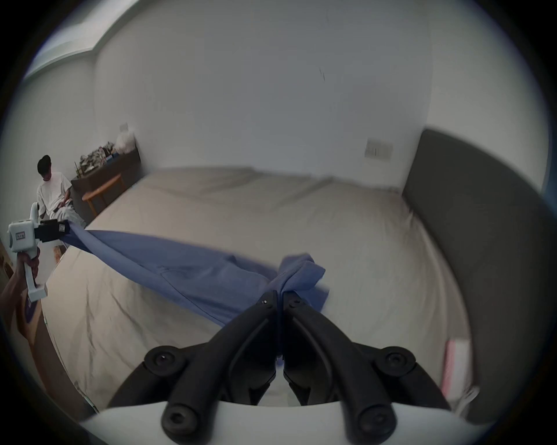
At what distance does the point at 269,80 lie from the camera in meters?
0.69

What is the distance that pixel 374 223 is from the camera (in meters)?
0.65

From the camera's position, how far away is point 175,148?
1.05 meters

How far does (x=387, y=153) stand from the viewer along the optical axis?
0.80 metres

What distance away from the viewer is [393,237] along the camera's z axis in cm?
58.4

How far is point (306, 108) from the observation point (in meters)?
0.76

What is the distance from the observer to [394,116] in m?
0.65

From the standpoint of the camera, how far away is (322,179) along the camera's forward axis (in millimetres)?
972

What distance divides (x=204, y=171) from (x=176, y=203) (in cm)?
39.6

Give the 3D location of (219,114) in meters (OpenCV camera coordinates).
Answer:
(-0.372, -0.684, 0.853)

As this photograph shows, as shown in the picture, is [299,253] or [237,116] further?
[237,116]

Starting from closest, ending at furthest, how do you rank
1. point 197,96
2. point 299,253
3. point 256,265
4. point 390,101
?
point 256,265 → point 299,253 → point 390,101 → point 197,96

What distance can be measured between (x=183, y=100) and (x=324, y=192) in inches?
44.48

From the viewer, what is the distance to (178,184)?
35.76 inches

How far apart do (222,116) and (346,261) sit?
41.13 inches

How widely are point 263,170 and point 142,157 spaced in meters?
1.24

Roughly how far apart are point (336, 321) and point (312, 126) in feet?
3.03

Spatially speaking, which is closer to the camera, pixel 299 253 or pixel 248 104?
pixel 299 253

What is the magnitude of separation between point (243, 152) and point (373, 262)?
37.70 inches

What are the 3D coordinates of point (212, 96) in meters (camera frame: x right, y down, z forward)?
(-0.410, -0.794, 0.775)

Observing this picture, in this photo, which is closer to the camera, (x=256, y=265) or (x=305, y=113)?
(x=256, y=265)

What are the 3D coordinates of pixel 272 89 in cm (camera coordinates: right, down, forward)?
(-3.3, -74.1, 72.0)

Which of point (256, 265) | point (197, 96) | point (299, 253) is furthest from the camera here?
point (197, 96)
